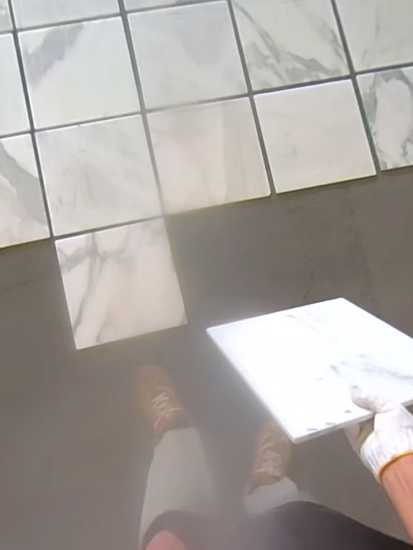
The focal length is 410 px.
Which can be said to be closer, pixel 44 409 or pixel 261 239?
pixel 44 409

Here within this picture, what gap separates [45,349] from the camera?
1081mm

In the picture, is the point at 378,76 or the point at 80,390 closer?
the point at 80,390

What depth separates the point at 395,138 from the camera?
3.931 feet

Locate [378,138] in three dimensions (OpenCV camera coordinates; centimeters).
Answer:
(50.3, -39.8, 119.9)

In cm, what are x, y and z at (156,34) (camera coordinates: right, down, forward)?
(-13.9, -67.1, 114.8)

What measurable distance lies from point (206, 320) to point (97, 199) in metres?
0.442

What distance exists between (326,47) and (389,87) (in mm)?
217

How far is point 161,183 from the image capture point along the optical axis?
1.123m

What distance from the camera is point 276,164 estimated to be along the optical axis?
3.841 ft

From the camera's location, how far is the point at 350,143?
1.180m

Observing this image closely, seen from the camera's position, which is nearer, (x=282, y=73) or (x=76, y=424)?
(x=76, y=424)

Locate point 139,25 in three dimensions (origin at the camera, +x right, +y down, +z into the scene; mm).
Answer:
(-187, -699, 1147)

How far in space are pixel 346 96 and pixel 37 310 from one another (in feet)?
3.396

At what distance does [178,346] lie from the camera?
3.570ft

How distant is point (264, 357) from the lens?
0.706 m

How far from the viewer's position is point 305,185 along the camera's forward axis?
3.889ft

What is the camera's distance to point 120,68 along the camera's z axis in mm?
1140

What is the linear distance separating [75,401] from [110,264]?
37.0 centimetres

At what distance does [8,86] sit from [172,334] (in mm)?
794
